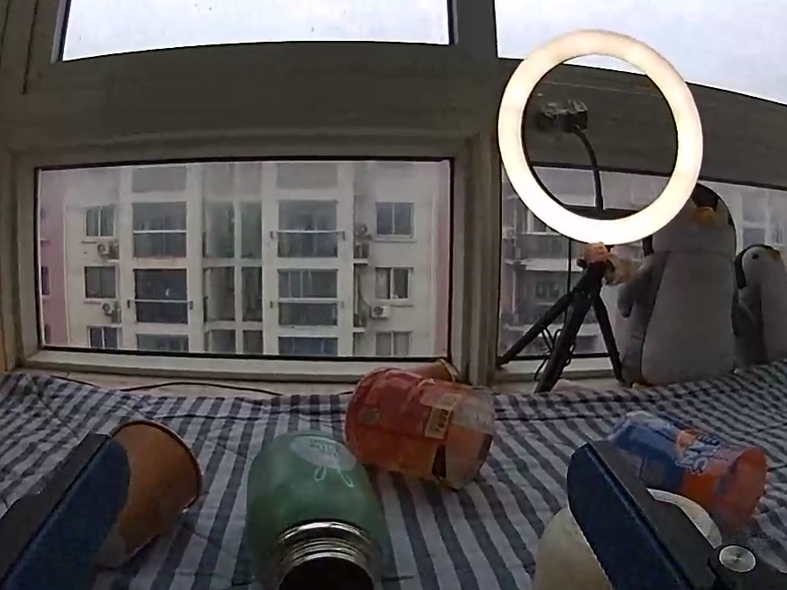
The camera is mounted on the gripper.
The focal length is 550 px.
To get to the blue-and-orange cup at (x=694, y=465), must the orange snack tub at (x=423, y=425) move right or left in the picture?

right

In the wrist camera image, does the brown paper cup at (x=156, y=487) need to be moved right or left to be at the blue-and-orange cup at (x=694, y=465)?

right

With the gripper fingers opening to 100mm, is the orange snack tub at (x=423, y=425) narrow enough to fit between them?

yes

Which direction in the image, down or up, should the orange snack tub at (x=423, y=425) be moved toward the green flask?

down

